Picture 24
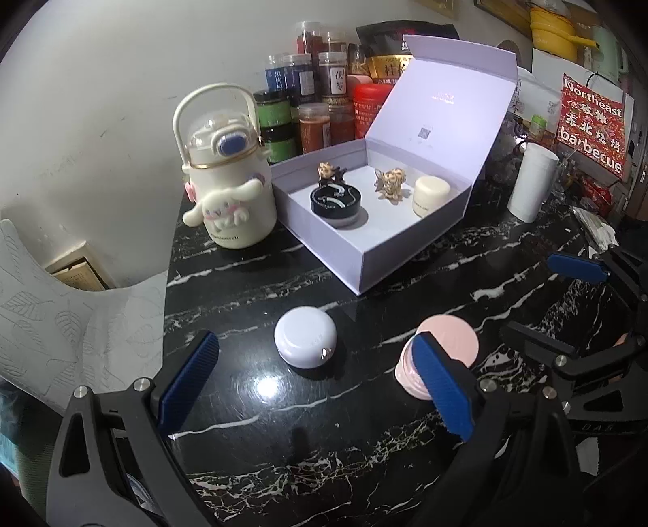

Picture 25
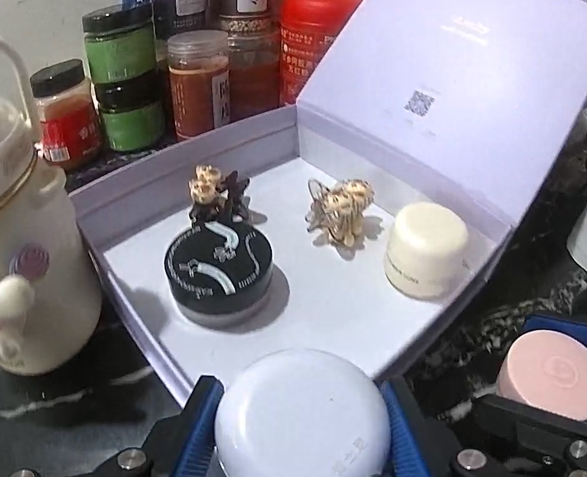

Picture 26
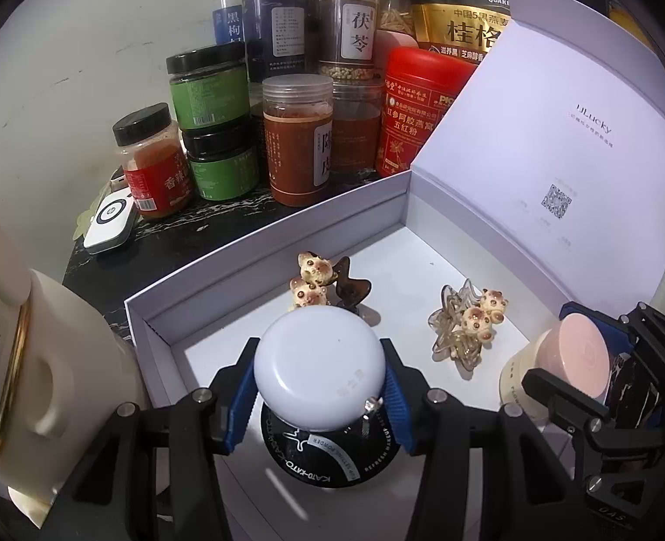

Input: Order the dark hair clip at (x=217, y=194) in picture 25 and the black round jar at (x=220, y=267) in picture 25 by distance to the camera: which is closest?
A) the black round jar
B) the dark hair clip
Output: A)
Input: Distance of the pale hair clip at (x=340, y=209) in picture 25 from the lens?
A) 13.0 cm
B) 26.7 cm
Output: B)
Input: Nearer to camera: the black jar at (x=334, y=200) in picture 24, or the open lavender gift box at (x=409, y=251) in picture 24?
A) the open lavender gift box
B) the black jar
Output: A)
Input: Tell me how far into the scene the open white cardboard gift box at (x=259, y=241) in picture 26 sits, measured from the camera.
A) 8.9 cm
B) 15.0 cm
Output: B)
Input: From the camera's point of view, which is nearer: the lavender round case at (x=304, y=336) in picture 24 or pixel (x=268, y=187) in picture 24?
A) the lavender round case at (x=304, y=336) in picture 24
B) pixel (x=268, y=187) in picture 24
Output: A)
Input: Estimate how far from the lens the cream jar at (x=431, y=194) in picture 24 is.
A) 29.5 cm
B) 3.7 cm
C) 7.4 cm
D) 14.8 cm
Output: A)
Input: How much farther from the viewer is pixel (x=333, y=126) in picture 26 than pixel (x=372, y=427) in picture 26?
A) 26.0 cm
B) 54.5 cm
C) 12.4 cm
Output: C)
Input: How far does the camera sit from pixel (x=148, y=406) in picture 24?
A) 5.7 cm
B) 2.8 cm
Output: A)
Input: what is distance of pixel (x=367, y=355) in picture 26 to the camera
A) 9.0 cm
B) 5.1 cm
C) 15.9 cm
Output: A)
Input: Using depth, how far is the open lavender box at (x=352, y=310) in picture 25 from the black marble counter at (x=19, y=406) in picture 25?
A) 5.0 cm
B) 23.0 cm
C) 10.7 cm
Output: B)
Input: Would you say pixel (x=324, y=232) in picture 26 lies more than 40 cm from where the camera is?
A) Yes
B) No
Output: B)
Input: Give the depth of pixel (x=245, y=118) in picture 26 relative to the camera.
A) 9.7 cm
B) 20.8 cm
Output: B)
